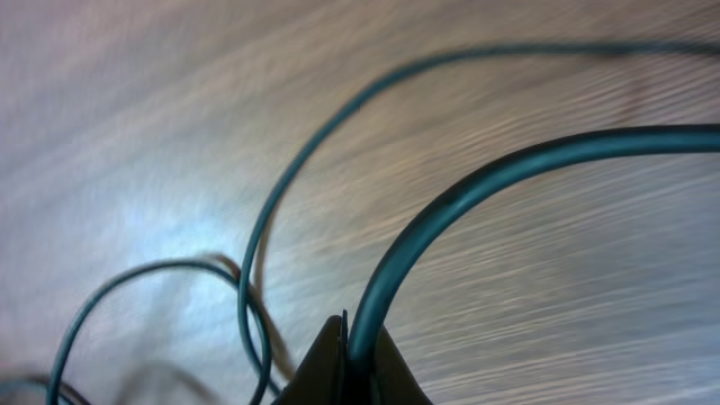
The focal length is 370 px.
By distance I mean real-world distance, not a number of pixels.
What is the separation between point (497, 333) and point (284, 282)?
0.414ft

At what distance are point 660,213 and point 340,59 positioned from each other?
0.194m

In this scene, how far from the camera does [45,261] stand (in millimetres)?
270

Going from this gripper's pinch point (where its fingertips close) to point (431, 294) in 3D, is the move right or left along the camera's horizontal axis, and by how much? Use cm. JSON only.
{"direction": "right", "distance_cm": 4.2}

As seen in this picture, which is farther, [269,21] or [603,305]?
[269,21]

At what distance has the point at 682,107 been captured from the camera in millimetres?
182

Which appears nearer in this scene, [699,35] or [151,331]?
[699,35]

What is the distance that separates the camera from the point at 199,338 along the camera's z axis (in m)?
0.236

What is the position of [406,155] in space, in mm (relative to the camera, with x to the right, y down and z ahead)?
(29, -27, 213)

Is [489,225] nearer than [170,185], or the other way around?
[489,225]

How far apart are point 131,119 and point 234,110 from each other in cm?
8.4

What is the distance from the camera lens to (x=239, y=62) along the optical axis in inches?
9.57

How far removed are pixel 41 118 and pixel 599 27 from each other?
1.267ft

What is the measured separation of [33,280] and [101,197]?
8.6cm

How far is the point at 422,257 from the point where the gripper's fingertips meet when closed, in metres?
0.119

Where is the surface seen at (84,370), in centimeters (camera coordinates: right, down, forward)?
(-19.2, 12.0, 25.5)

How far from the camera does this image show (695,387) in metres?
0.173

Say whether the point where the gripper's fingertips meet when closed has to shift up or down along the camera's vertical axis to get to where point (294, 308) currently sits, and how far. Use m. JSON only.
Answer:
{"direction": "down", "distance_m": 0.031}

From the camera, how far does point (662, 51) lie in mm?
186

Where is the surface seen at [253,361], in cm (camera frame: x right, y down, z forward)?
(-6.4, 10.0, 22.6)

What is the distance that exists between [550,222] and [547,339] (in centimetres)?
6.1

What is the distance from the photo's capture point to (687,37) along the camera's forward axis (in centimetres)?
18.4

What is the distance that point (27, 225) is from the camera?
0.906 ft

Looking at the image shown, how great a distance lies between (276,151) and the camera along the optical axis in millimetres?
232

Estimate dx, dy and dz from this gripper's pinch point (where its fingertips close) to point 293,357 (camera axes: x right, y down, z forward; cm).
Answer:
(-3.8, 6.0, 12.6)
